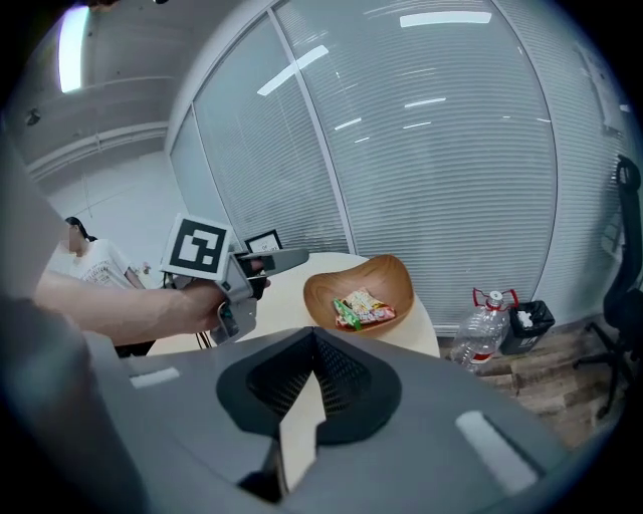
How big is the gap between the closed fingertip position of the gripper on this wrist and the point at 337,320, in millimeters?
214

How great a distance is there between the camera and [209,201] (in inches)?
51.68

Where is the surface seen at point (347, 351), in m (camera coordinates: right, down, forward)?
(0.015, 0.051, 0.072)

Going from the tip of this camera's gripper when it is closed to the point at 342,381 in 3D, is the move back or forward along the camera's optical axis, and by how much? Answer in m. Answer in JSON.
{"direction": "back", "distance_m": 0.037}

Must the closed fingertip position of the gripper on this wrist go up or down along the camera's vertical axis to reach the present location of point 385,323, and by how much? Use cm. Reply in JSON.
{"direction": "down", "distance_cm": 4.4}

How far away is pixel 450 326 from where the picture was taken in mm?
734

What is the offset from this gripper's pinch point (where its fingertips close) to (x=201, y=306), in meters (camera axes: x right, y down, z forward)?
(-0.126, 0.005, 0.035)

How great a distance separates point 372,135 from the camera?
1.696ft

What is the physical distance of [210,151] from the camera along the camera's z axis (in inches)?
38.56

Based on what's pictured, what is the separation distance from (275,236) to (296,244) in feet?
1.211

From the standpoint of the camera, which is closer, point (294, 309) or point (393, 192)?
point (294, 309)

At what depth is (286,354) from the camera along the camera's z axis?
0.245 feet

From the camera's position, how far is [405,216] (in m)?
0.617

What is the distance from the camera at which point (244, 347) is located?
0.232 ft

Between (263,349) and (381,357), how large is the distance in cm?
6.1

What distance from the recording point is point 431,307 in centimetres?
75.1

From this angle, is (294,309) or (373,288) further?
(294,309)

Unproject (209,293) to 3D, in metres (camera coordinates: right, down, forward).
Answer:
(-0.122, 0.043, 0.145)

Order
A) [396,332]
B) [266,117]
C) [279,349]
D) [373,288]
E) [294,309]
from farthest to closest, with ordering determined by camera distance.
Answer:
[266,117], [294,309], [373,288], [396,332], [279,349]

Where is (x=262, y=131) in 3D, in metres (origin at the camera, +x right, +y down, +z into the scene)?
(-0.339, -0.743, 0.725)

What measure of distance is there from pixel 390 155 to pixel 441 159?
0.682 ft

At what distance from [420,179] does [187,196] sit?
2.415 meters

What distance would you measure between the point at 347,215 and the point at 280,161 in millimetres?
500

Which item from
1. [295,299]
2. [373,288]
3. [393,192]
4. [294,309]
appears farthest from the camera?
[393,192]

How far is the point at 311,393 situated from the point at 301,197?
0.853 meters

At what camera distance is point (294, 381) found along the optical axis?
80 millimetres

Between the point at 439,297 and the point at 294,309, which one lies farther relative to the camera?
the point at 439,297
